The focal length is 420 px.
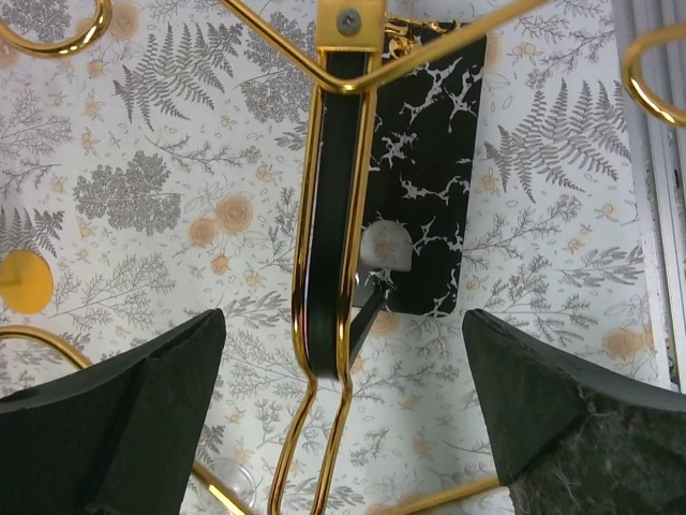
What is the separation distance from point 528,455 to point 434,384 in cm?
32.9

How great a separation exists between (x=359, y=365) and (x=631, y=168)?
0.310 metres

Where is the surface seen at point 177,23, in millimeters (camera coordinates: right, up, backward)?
(-175, 247, -428)

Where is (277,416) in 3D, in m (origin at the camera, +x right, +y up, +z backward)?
(-0.074, -0.164, -0.445)

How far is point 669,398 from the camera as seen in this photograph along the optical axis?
71 mm

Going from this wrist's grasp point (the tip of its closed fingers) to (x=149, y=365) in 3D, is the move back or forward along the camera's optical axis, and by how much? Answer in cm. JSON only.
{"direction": "back", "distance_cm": 5.6}

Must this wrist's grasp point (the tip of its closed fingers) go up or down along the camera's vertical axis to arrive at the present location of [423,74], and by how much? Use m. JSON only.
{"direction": "up", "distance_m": 0.186}

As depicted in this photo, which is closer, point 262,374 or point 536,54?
point 536,54

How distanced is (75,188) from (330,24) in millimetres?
448

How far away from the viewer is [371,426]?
42.8 cm

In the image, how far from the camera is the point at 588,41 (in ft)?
1.205

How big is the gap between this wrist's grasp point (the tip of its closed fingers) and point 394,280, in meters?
0.249

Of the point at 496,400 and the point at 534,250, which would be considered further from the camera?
the point at 534,250

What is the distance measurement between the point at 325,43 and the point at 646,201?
1.199ft

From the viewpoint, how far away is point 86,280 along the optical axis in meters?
0.470

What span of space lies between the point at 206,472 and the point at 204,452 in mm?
24

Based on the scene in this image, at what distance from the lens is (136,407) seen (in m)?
0.087

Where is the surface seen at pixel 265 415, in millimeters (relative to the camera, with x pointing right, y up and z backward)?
(-87, -164, -447)

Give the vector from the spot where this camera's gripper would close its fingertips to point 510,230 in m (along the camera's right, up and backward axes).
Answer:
(0.154, 0.049, -0.241)

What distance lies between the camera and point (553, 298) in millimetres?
389

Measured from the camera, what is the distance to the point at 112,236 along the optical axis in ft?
1.509

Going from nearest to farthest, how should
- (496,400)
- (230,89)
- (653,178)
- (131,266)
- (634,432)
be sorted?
(634,432) → (496,400) → (653,178) → (230,89) → (131,266)

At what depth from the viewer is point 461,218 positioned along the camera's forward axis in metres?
0.378

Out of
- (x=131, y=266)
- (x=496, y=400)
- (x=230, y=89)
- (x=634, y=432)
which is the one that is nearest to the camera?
(x=634, y=432)

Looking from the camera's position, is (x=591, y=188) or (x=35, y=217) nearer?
(x=591, y=188)

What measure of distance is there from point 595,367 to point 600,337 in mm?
349

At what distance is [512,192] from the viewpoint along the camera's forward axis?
0.388m
